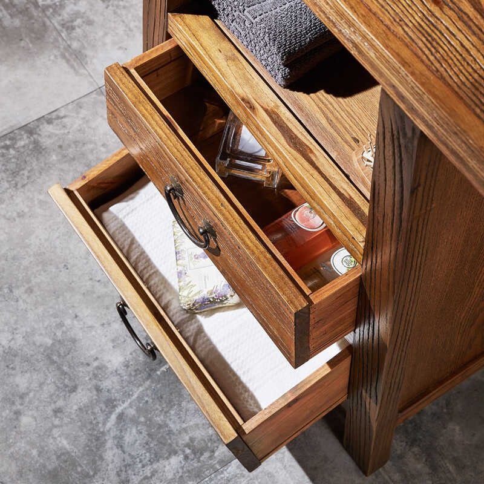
Question: So how far away from us is the open wooden drawer at pixel x=228, y=199 in this picture? Answer in m. Number only.
Answer: 1.16

Question: Length of the straight line joining the open wooden drawer at pixel x=228, y=199 and the lavender sachet pouch at pixel x=199, y=277? Answer in m. Number only.
Answer: 0.36

Question: Find the distance between the lavender sachet pouch at pixel x=199, y=277 and the camera. Answer in m. Number only.
Answer: 1.51

Question: Is the distance from the camera to the white folded cloth greater than the distance to the bottle with white label at pixel x=327, y=267? (yes/no)
Answer: yes

